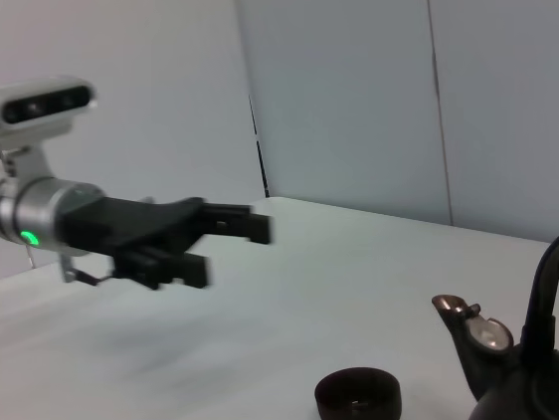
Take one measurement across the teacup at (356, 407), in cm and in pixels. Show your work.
Actual size ≈ 4.8 cm
Endpoints: (317, 407), (401, 407)
Size in pixels = 401 − 317 = 84 px
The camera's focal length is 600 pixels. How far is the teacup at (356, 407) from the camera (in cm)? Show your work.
Distance = focal length × actual size ÷ size in pixels = 600 × 4.8 ÷ 84 = 34.3 cm
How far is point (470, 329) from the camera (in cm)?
28.9
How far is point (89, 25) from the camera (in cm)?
84.2
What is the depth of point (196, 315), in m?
0.591
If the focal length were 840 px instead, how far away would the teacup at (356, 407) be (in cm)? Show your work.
Distance = focal length × actual size ÷ size in pixels = 840 × 4.8 ÷ 84 = 48.0 cm
